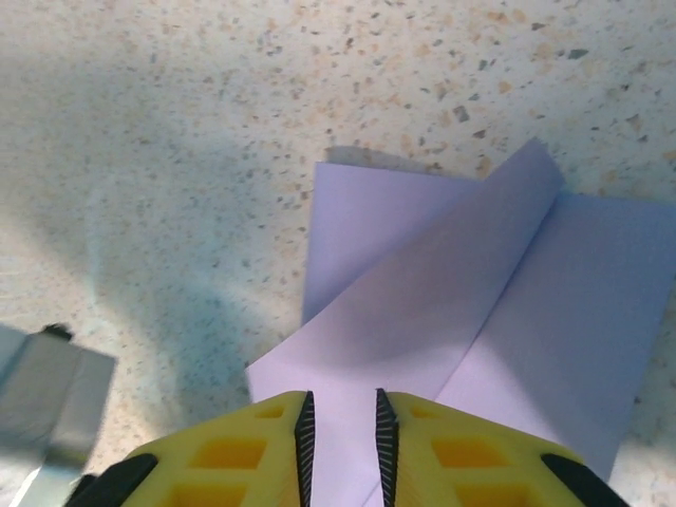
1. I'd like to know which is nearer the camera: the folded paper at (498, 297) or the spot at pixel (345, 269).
The folded paper at (498, 297)
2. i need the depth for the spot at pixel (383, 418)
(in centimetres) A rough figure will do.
9 centimetres
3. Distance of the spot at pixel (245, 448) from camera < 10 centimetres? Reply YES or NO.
YES
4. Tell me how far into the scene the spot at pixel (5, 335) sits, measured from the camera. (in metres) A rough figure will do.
0.11 metres
